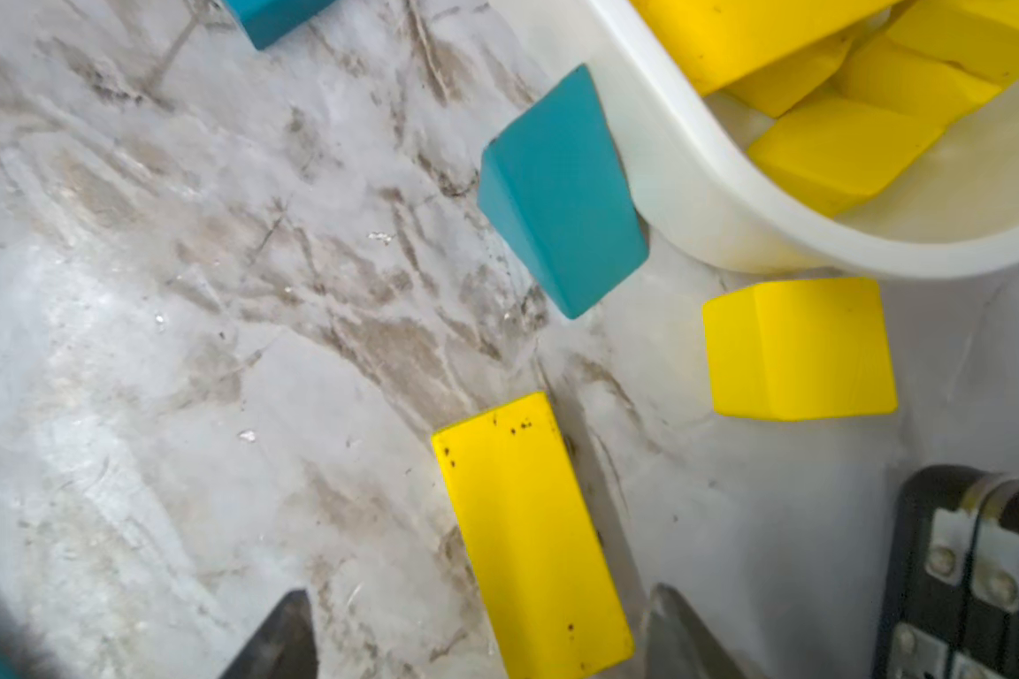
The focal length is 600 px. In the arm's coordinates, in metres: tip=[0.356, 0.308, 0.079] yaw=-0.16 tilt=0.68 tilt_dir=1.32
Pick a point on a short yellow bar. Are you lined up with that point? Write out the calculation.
Short yellow bar: at (529, 545)
Spot straight below the gripper: (470, 558)
Offset right in the picture: about 0.014 m
Offset up in the picture: about 0.003 m
Picture right, in the arm's axes = (cos(yaw), sin(yaw)) = (cos(-0.16), sin(-0.16)) = (0.987, -0.159)
Picture up, in the arm's axes = (-sin(yaw), cos(yaw)) = (0.159, 0.987)
Move = offset right * picture right + offset up * picture up = 0.014 * (0.987, -0.159) + 0.003 * (0.159, 0.987) = (0.014, 0.001) m
Target = tip + move = (0.356, 0.308) + (0.014, 0.001) = (0.370, 0.309) m
Distance to move = sqrt(0.014^2 + 0.001^2) = 0.014 m
Lined up (within 0.02 m)? 0.014 < 0.02, so yes
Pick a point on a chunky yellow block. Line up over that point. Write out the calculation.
Chunky yellow block: at (798, 346)
Spot straight below the gripper: (470, 558)
Offset right in the picture: about 0.073 m
Offset up in the picture: about 0.046 m
Picture right, in the arm's axes = (cos(yaw), sin(yaw)) = (cos(-0.16), sin(-0.16)) = (0.987, -0.159)
Picture up, in the arm's axes = (-sin(yaw), cos(yaw)) = (0.159, 0.987)
Move = offset right * picture right + offset up * picture up = 0.073 * (0.987, -0.159) + 0.046 * (0.159, 0.987) = (0.079, 0.034) m
Target = tip + move = (0.356, 0.308) + (0.079, 0.034) = (0.435, 0.342) m
Distance to move = sqrt(0.079^2 + 0.034^2) = 0.086 m
Lined up already (within 0.02 m)? 0.086 >= 0.02, so no
